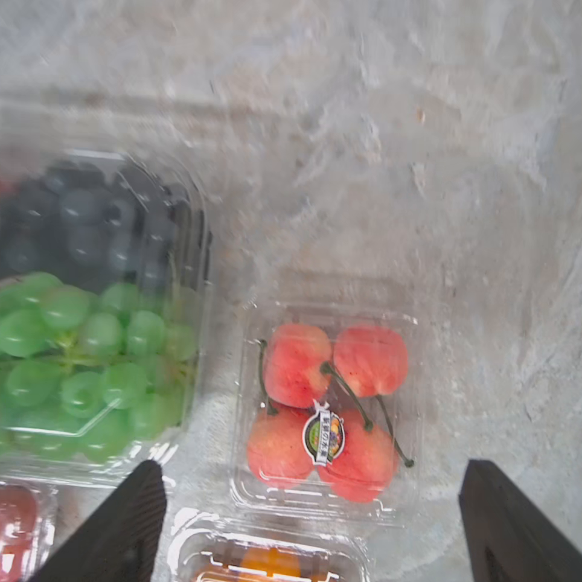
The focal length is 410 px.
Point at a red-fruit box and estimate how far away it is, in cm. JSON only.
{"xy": [323, 447], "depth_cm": 20.8}
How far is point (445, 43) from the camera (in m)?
0.287
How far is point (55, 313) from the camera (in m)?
0.176
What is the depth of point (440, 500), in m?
0.243
